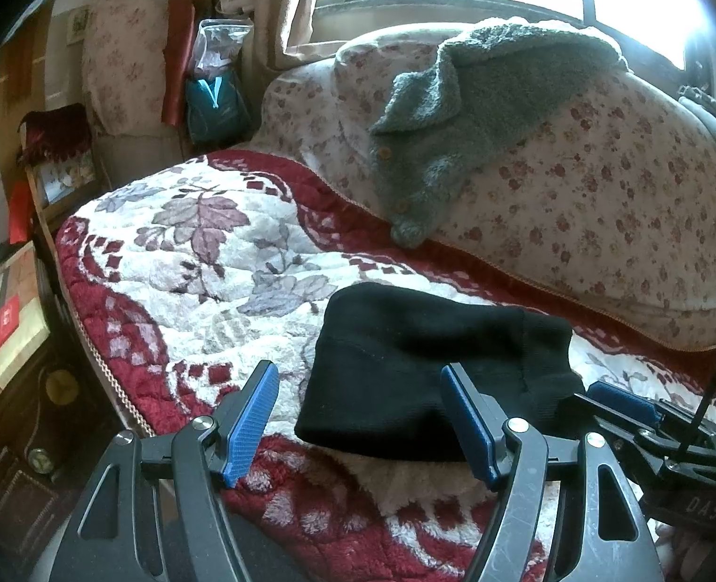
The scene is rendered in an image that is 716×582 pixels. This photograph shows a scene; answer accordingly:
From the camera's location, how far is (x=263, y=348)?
28.8 centimetres

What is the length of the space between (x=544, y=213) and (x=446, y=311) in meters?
0.357

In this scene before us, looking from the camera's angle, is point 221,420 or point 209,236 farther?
point 209,236

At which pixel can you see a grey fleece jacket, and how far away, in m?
[470, 111], 0.439 m

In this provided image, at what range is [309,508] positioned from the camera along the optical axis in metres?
0.165

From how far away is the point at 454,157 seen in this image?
442 mm

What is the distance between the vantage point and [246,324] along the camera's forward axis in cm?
32.5

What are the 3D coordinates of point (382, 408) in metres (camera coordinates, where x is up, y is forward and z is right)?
(-0.074, 0.173, 0.015)

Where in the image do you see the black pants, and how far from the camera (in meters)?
[422, 366], 0.219 meters

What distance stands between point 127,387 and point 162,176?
453mm

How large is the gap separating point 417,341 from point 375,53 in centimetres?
65.0

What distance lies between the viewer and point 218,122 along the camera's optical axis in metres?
0.748

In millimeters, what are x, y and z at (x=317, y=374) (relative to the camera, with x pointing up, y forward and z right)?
(-56, 191, -28)

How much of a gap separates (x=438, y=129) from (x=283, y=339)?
0.450 m

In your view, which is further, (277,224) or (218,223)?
(277,224)

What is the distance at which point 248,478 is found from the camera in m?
0.180

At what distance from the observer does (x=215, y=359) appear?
10.87 inches

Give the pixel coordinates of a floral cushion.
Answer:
[597, 177]

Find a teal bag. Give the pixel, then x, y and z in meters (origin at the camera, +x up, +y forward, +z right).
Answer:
(215, 107), at (0.513, 0.618, -0.393)

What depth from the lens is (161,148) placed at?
909mm

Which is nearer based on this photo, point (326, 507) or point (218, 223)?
point (326, 507)
